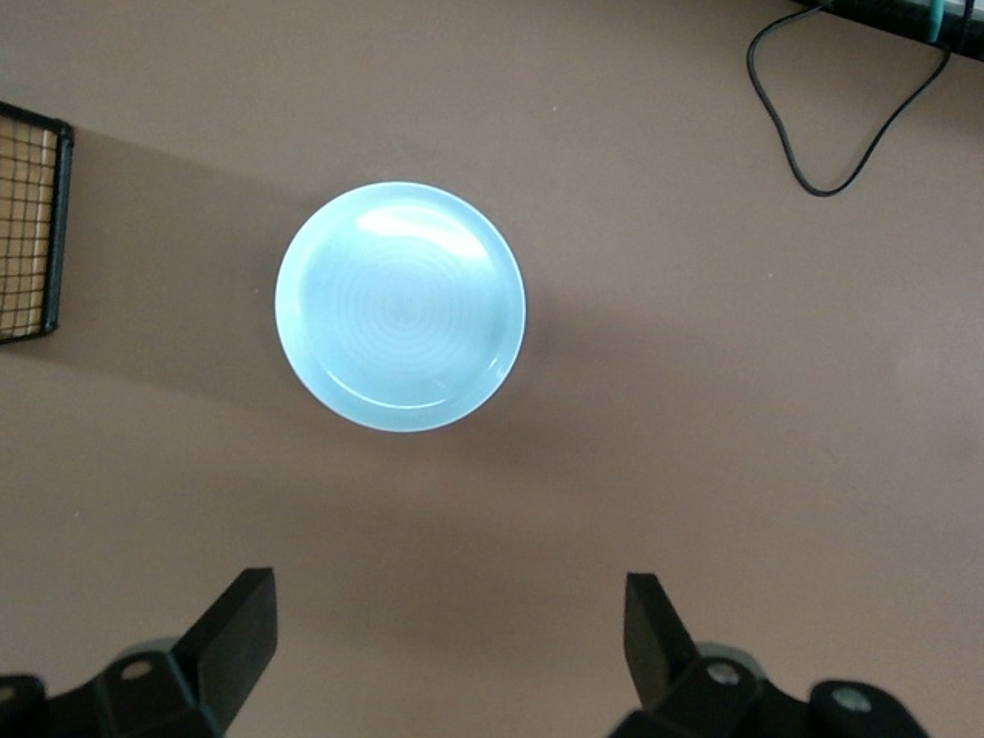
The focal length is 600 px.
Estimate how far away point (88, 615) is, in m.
0.507
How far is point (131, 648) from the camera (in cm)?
51.4
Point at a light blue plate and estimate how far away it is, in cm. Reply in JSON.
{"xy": [402, 300], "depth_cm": 45.5}
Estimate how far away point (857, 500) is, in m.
0.501
